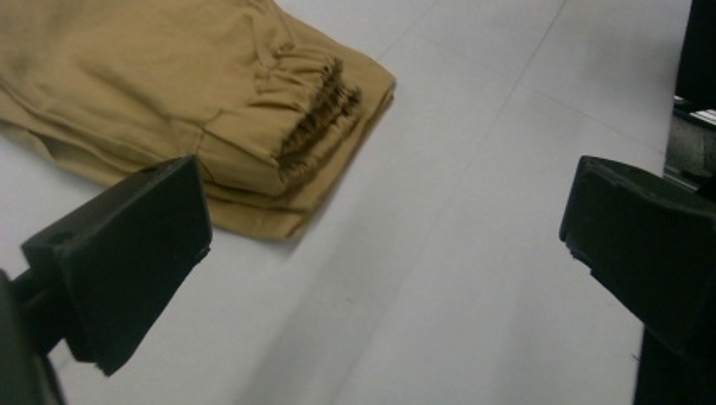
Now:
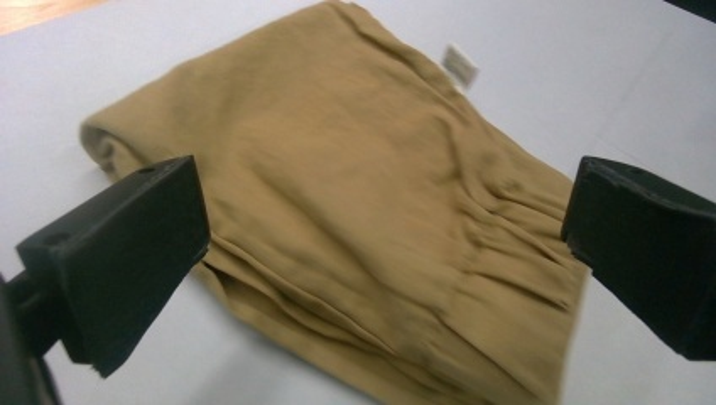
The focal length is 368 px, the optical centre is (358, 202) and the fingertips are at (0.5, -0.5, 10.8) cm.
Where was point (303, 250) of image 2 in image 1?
[112, 110]
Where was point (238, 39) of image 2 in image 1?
out of view
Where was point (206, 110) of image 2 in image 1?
[34, 24]
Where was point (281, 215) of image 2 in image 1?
[96, 90]
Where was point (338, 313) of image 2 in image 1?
[139, 149]
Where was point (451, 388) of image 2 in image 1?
[239, 193]
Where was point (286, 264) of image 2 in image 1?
[97, 121]
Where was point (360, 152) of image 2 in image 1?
[178, 48]
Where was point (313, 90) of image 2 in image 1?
[142, 8]
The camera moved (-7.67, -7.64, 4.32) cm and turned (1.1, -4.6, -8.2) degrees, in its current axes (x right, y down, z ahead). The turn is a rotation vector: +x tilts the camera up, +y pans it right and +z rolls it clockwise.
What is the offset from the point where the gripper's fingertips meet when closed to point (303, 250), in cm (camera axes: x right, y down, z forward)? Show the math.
Match in image 1: (112, 110)
Lens distortion: small
Without the rotation = (112, 110) rotated by (-1.1, 4.6, 8.2) degrees = (168, 91)
Parallax in y = 91 - 250 = -159 px
Pixels from centre = 91 - 202 = -111 px
Depth = (focal length * move down - pixels from centre * move ahead) / parallax = (368 * (-7.64) - (-111) * 4.32) / (-159) = (-2811.52 - (-479.52)) / (-159) = -2332 / (-159) = 14.7 cm
Right of the camera = (x - centre x) * depth / focal length = (303 - 358) * 14.7 / 368 = -2.2 cm
Down from the camera = (y - centre y) * depth / focal length = (250 - 202) * 14.7 / 368 = 1.9 cm
From the fingertips = (right, down, depth) - fingertips = (-2.2, 1.9, 14.7) - (0.5, -0.5, 10.8) = (-2.7, 2.4, 3.9) cm
Is that point where the fingertips would close? no
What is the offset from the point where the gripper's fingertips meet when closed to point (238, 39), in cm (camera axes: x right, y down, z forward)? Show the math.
Match in image 1: out of view, so can't triangulate
Estimated depth: about 20.6 cm
Right of the camera = (x - centre x) * depth / focal length = (238 - 358) * 20.6 / 368 = -6.7 cm
Down from the camera = (y - centre y) * depth / focal length = (39 - 202) * 20.6 / 368 = -9.1 cm
From the fingertips = (right, down, depth) - fingertips = (-6.7, -9.1, 20.6) - (0.5, -0.5, 10.8) = (-7.2, -8.6, 9.8) cm
Is that point where the fingertips would close? no
